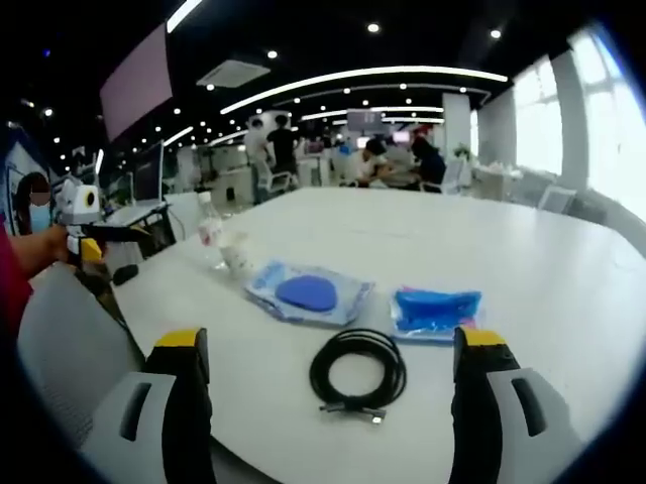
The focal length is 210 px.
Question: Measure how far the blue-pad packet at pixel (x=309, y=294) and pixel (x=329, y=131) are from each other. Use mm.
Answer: 3883 mm

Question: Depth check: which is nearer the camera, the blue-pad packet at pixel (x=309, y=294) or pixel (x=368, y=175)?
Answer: The blue-pad packet at pixel (x=309, y=294)

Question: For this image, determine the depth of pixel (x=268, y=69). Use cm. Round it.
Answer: 257 cm

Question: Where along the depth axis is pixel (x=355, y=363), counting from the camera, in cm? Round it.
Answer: 23 cm

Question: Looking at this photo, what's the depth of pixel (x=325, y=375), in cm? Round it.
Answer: 21 cm

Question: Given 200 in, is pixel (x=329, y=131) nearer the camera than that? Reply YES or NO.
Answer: YES

